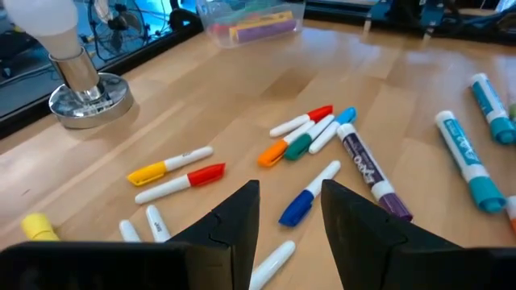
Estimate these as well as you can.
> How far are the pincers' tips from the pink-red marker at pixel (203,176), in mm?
156 millimetres.
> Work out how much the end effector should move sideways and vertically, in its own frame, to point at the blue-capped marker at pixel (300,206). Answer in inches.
Right 0.9 inches and down 2.6 inches.
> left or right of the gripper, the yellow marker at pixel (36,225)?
Left.
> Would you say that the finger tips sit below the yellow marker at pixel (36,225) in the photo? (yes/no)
No.
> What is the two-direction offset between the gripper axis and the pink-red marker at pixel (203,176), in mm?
Left 65 millimetres and down 57 millimetres.
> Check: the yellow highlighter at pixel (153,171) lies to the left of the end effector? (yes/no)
Yes.
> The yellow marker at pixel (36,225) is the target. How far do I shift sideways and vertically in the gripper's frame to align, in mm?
Left 196 millimetres and down 79 millimetres.
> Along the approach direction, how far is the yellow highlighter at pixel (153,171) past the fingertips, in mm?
139 millimetres.
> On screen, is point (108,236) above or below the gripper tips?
Below.
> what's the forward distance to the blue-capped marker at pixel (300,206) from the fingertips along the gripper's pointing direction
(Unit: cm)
9.2 centimetres.
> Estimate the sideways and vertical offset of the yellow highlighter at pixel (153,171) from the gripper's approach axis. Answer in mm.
Left 117 millimetres and down 56 millimetres.
